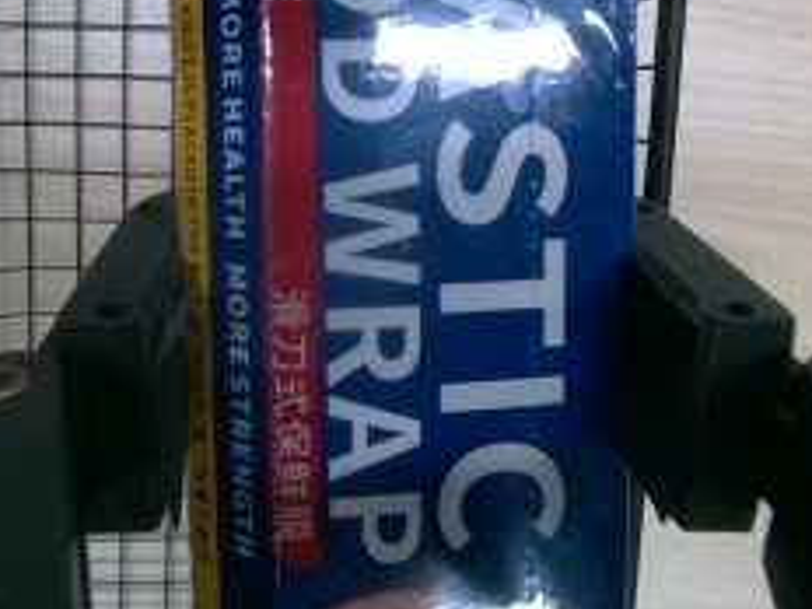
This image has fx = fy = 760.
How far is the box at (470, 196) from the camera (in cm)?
8.1
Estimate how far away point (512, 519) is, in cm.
8.0
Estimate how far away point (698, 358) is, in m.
0.071
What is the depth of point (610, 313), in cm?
8.2
